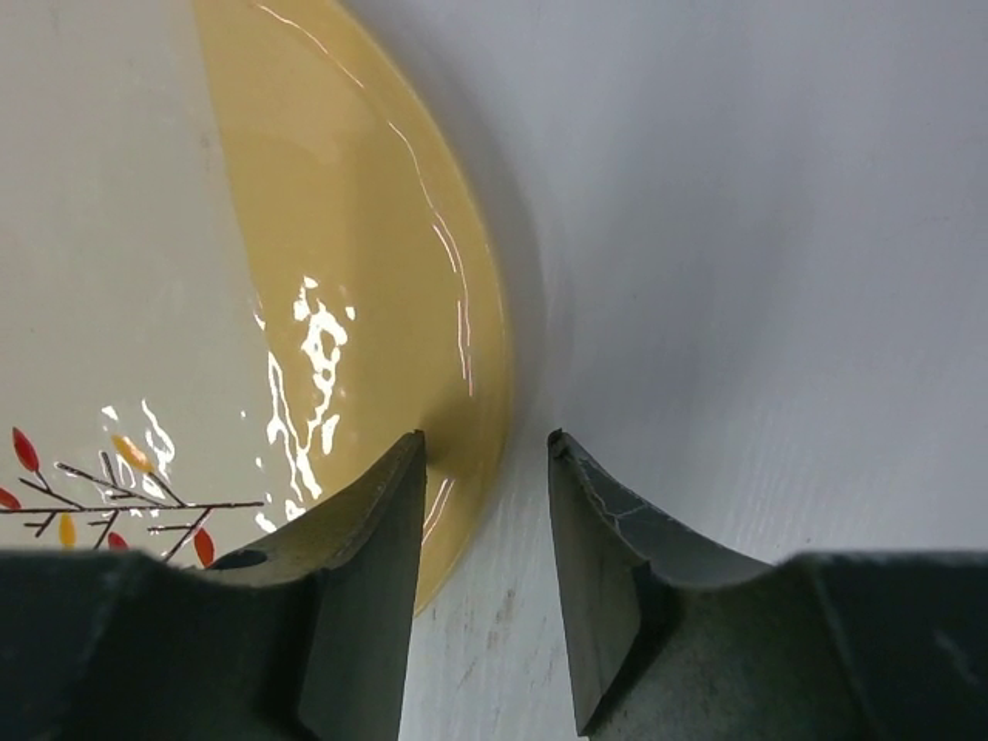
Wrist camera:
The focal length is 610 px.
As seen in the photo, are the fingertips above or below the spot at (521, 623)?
above

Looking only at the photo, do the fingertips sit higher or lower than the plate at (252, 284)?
lower

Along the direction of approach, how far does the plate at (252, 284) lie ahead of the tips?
~1.3 inches

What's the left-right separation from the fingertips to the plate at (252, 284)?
2.4 inches to the left

